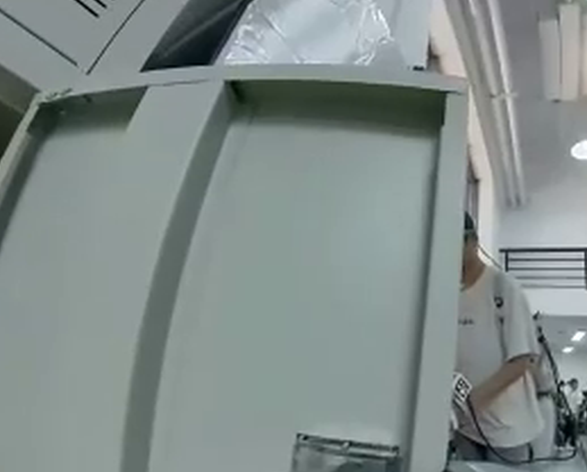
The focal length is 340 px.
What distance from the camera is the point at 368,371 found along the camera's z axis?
0.374 feet

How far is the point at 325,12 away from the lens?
1.704ft

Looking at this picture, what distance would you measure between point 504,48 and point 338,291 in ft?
15.465

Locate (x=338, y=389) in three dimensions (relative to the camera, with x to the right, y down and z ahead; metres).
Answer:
(0.014, 0.055, 0.115)

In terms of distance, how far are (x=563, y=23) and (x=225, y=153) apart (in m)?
4.828

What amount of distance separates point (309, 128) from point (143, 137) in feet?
0.278

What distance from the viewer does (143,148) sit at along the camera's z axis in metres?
0.176

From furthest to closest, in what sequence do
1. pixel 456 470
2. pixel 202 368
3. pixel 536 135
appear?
pixel 536 135
pixel 202 368
pixel 456 470

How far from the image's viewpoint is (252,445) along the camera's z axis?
0.390 ft

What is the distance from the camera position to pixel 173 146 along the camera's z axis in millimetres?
169

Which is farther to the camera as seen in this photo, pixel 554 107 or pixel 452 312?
pixel 554 107

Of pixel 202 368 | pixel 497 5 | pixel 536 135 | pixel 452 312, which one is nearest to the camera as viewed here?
pixel 452 312

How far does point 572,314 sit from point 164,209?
233.51 inches

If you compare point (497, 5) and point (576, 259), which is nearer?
point (497, 5)

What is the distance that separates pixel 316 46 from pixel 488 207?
5908mm

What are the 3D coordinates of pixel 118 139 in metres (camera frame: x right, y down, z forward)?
(-0.094, -0.052, 0.186)

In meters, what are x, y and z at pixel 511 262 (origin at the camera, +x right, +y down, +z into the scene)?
(3.666, 0.348, 5.025)

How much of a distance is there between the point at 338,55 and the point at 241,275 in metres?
0.517

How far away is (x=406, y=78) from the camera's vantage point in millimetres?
144

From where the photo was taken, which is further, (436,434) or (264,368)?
(264,368)

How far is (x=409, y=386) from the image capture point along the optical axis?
0.349 ft

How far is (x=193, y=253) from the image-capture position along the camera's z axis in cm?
15.6

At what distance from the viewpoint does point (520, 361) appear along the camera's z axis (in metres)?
0.897
